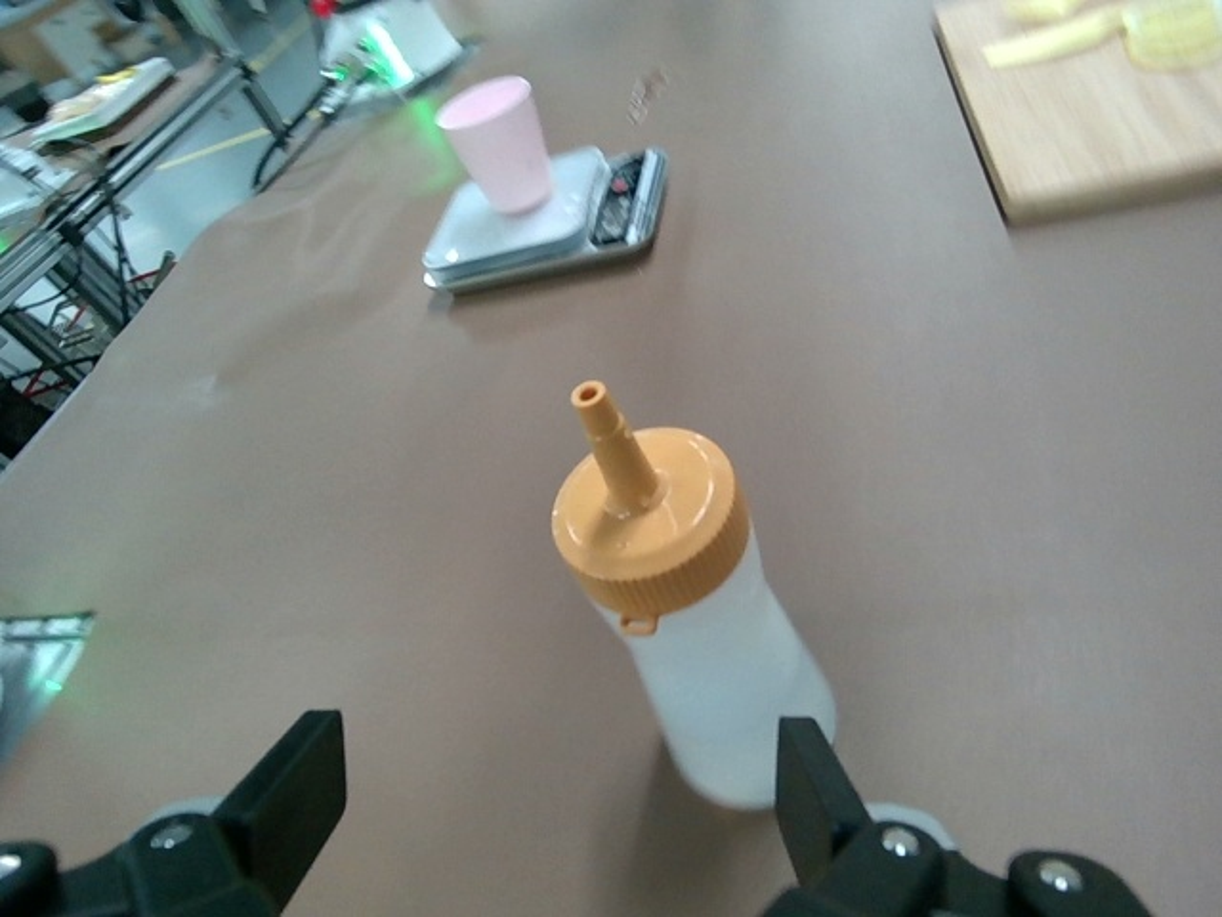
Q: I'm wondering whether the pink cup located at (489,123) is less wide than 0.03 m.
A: no
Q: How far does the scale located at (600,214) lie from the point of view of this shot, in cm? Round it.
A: 60 cm
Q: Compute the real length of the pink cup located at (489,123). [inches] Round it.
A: 4 in
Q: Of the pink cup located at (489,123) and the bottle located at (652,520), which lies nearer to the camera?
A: the bottle
